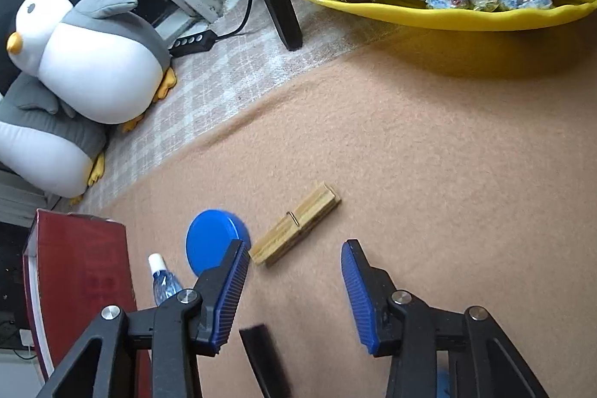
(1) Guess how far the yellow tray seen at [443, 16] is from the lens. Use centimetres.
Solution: About 8.7 cm.
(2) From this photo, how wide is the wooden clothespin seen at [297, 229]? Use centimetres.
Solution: About 1.6 cm.
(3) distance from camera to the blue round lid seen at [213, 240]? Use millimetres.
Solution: About 163 mm.
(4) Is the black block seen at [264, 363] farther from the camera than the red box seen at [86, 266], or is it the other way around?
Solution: The red box.
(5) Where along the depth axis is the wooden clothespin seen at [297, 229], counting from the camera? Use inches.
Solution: About 5.5 in.
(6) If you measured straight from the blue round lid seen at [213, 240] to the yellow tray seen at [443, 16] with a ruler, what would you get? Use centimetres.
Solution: About 17.8 cm.
